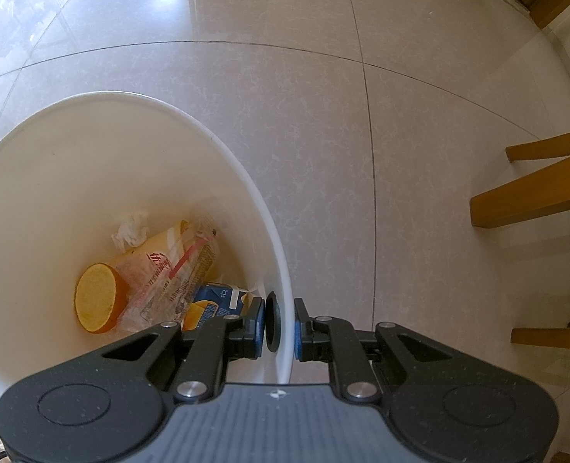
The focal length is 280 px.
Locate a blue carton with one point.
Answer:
(213, 303)

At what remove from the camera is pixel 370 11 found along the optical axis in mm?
466

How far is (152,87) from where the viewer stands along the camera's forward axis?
1.142ft

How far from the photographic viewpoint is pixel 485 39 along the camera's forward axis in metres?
0.58

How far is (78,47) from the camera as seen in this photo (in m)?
0.32

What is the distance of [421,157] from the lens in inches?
17.55

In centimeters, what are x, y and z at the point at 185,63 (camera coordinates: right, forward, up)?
(-14.6, 36.4, 24.8)

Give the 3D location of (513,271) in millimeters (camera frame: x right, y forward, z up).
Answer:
(470, 466, -79)

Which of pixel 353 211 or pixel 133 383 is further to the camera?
pixel 353 211

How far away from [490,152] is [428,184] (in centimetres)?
23.5

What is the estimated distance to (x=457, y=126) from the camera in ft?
1.58

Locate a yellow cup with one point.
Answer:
(99, 299)

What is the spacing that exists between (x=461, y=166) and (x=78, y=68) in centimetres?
68.3

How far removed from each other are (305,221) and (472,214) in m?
0.32

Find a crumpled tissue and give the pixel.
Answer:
(131, 231)

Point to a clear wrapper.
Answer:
[172,274]

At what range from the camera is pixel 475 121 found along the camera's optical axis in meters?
0.50

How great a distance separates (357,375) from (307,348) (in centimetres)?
3.1

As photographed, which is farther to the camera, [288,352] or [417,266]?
[417,266]

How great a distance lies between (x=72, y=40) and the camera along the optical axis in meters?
0.32
